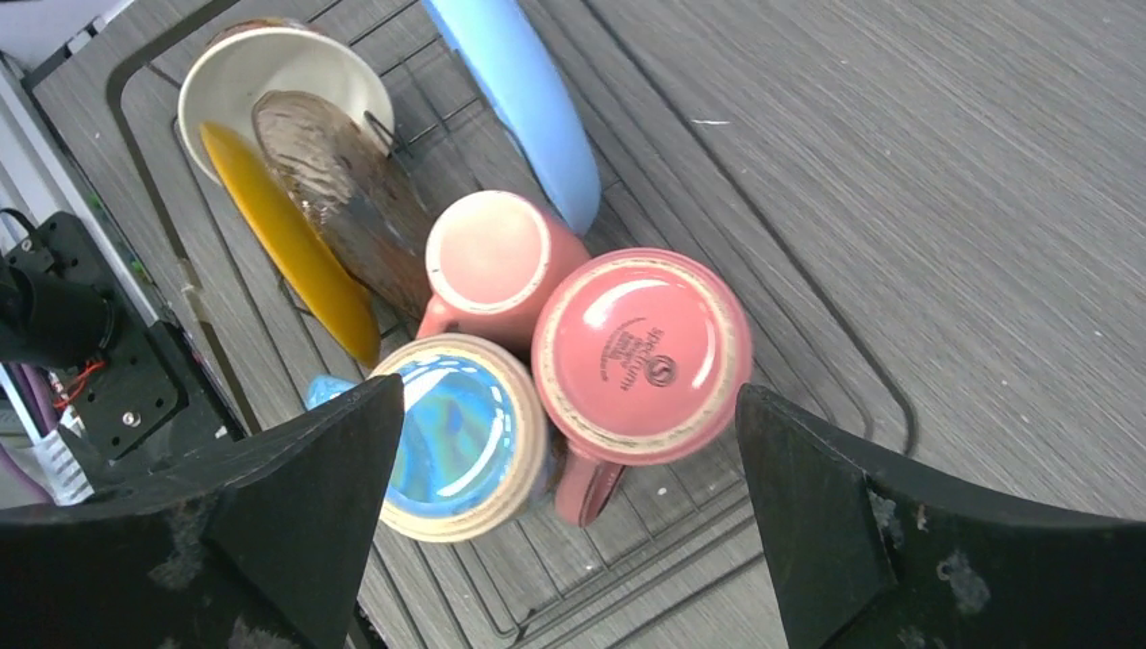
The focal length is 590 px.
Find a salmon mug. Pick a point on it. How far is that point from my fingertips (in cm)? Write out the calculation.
Where the fingertips would meet: at (564, 392), depth ≈ 14.9 cm
Salmon mug: at (642, 338), depth ≈ 23.1 cm
Ahead = object depth − fingertip depth = 23.1 − 14.9 = 8.2 cm
Right of the fingertips ≈ 2.9 cm
Down from the fingertips ≈ -1.2 cm
Distance = √(ahead² + right² + down²) = √(8.2² + 2.9² + (-1.2)²) = 8.8 cm
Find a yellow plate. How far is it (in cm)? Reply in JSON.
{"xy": [331, 294], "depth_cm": 27.7}
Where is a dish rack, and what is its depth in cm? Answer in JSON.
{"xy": [523, 587], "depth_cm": 35.0}
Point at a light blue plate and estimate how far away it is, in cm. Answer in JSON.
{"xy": [558, 158], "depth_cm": 24.3}
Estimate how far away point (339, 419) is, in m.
0.112
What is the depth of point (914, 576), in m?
0.071
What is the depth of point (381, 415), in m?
0.135
